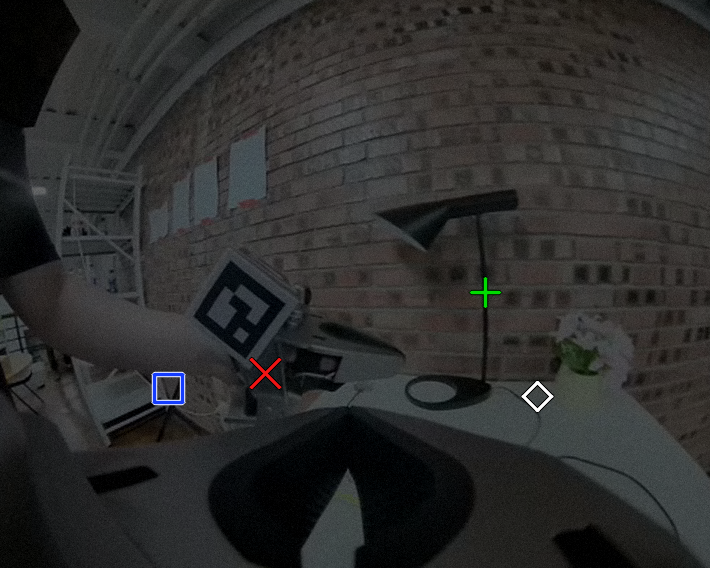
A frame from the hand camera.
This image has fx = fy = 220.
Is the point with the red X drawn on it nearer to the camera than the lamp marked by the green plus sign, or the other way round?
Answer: the point with the red X drawn on it
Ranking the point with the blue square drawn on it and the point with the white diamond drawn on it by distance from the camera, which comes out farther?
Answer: the point with the blue square drawn on it
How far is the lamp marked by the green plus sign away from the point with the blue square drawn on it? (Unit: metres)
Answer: approx. 2.001 meters
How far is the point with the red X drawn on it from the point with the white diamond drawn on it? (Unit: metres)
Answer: approx. 0.584 meters
